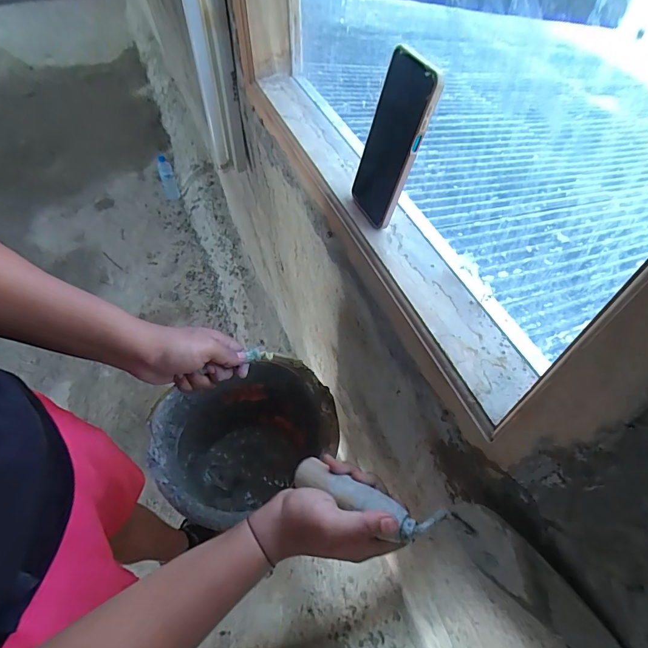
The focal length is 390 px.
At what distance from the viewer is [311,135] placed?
592mm

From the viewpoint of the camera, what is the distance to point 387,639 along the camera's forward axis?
1.017 m

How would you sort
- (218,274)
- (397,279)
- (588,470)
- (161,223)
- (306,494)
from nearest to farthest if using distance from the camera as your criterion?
(588,470)
(306,494)
(397,279)
(218,274)
(161,223)

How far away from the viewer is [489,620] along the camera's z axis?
0.482 m

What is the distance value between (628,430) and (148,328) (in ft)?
1.377

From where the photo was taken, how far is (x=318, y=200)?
1.776 ft

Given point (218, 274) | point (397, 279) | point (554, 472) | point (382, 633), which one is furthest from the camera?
point (218, 274)

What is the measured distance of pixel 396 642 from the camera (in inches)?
39.56

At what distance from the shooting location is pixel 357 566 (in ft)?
3.629

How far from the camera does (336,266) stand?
0.576m

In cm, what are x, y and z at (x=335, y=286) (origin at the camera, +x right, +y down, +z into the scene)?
(2.2, -5.9, 62.5)

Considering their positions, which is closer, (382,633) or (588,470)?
(588,470)

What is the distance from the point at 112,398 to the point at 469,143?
1.401 metres

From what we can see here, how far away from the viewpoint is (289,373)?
28.34 inches

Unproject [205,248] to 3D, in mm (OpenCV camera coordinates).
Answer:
(-541, -355, 1879)

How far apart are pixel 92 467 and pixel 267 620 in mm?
785

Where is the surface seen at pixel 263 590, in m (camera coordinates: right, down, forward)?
(-0.164, 0.749, 1.129)

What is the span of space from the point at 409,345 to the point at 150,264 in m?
1.696

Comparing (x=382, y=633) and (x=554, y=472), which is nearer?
(x=554, y=472)

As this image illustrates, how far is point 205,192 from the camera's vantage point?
6.641 ft

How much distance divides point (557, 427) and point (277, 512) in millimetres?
244

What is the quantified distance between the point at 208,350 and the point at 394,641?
101.9cm

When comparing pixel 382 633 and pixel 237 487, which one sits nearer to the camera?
pixel 237 487
